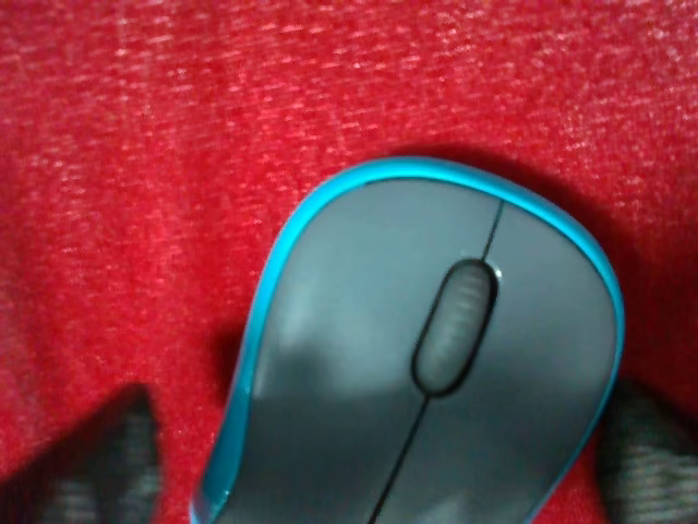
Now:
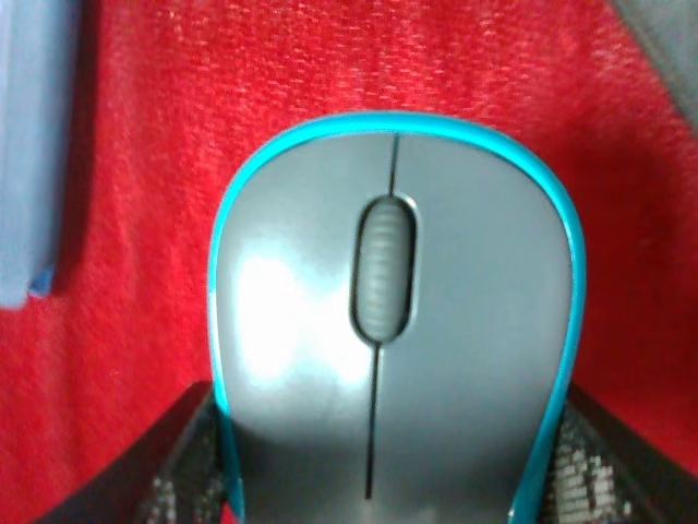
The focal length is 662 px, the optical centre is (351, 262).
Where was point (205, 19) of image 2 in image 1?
out of view
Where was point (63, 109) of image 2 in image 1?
out of view
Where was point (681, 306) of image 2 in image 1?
out of view
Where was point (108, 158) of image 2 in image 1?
out of view
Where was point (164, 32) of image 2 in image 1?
out of view
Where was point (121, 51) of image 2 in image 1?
out of view
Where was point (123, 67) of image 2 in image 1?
out of view
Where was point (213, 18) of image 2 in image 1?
out of view
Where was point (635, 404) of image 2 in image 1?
out of view
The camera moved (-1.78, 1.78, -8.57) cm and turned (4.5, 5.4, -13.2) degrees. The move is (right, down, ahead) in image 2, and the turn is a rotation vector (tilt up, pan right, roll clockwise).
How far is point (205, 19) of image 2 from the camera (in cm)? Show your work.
Match in image 1: out of view, so can't triangulate
Depth ≈ 19.0 cm
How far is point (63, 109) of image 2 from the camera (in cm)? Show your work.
Match in image 1: out of view, so can't triangulate
Depth ≈ 20.0 cm
